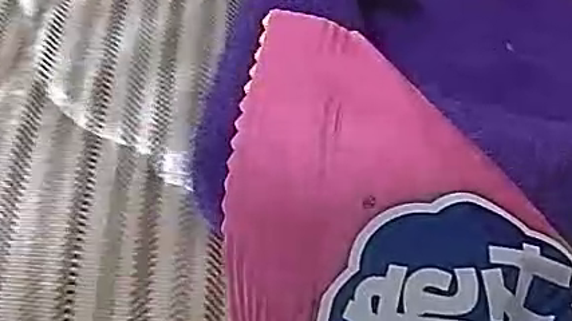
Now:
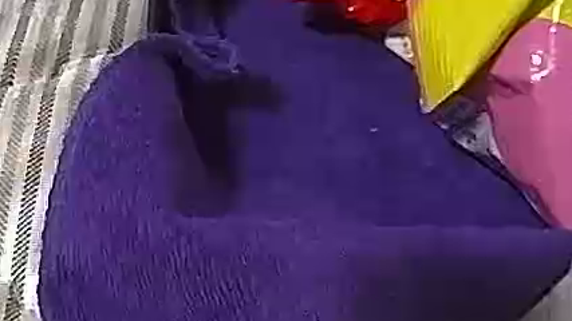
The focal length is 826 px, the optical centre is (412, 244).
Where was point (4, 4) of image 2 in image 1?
out of view
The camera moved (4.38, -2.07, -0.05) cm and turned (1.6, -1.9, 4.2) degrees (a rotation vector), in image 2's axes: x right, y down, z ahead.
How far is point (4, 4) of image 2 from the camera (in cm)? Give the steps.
Same point in image 1: out of view, so can't triangulate
Depth by eye ≈ 23.9 cm
